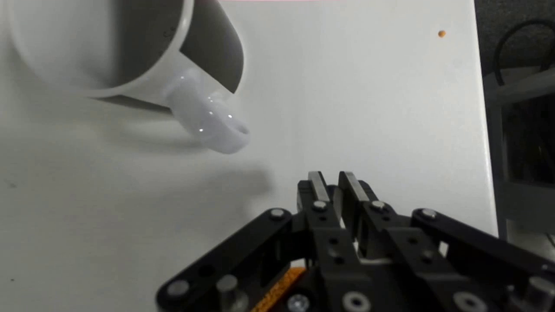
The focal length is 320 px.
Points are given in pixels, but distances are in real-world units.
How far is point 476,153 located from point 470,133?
1.4 cm

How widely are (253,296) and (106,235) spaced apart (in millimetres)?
195

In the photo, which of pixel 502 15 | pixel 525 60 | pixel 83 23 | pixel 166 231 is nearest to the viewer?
pixel 83 23

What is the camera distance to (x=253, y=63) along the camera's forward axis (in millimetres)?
233

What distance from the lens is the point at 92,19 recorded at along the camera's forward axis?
181mm

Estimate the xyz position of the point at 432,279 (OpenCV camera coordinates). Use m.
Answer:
(0.041, 0.032, 0.082)

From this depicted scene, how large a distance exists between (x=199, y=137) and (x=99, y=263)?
0.167m

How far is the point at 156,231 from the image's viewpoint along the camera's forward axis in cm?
24.2

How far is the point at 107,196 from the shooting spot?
0.812ft

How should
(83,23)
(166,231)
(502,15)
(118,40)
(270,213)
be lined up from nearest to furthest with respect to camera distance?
1. (270,213)
2. (83,23)
3. (118,40)
4. (166,231)
5. (502,15)

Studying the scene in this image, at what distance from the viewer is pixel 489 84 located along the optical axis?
29.99 inches

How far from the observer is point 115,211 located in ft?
0.809

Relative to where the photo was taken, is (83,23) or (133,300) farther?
(133,300)

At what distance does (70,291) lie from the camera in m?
0.252

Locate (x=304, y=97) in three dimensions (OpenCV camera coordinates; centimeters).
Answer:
(1.9, -4.3, 22.8)

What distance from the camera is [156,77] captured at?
138 millimetres

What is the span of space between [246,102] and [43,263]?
0.212 metres

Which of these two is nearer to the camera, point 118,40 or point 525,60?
point 118,40

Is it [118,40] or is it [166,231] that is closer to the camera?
[118,40]

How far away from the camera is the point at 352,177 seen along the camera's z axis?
157 mm

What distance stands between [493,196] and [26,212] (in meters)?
0.358

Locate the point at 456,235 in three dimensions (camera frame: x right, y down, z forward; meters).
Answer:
(0.063, 0.028, 0.111)

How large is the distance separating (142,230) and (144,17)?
157 mm
